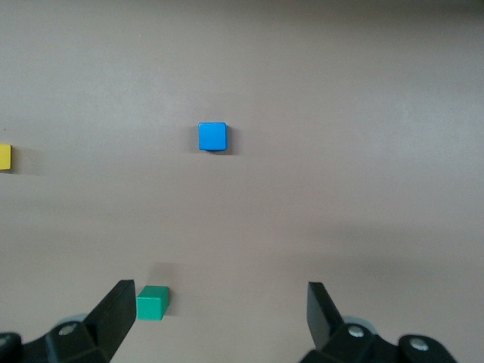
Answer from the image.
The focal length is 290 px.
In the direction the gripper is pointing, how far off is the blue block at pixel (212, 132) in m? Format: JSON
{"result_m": 0.38}
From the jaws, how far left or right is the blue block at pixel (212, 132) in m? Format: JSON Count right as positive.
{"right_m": -0.04}
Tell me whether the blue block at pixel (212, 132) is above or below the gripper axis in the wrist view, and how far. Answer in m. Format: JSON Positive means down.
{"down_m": -0.11}
